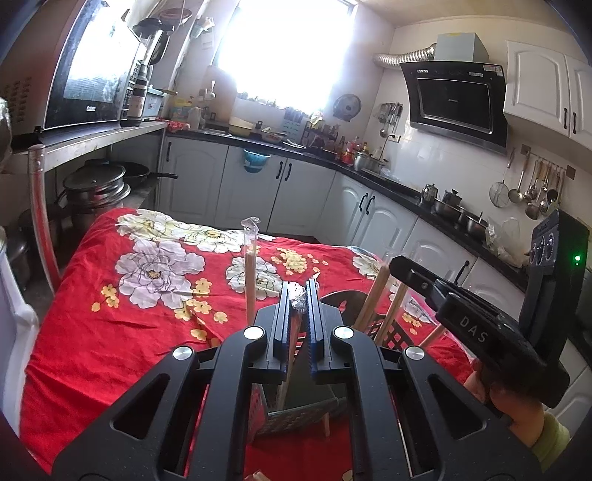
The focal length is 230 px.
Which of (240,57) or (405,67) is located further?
(240,57)

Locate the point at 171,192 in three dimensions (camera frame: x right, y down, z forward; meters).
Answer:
(-0.811, -0.287, 1.326)

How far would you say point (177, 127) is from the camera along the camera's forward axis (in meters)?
1.113

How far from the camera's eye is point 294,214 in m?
1.754

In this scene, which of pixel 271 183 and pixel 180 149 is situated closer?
pixel 180 149

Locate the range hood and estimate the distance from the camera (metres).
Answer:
[455,96], 1.045 metres

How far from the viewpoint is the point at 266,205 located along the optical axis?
1.627 metres

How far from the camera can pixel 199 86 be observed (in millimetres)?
1447

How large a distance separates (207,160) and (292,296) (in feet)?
4.662

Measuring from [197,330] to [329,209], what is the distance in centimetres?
156.6

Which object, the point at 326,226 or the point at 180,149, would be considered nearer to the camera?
the point at 180,149

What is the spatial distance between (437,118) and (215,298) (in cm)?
183.0

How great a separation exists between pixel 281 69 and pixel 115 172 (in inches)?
71.07

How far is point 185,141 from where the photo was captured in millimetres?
1202

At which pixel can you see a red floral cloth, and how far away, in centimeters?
[148,278], 32.0 centimeters

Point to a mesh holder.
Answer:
(296,414)

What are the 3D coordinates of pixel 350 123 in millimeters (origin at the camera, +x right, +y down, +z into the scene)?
(564, -1147, 2066)

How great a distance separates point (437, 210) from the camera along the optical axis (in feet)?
3.409

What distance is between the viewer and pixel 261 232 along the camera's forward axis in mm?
1734

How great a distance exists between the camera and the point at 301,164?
156.4 centimetres
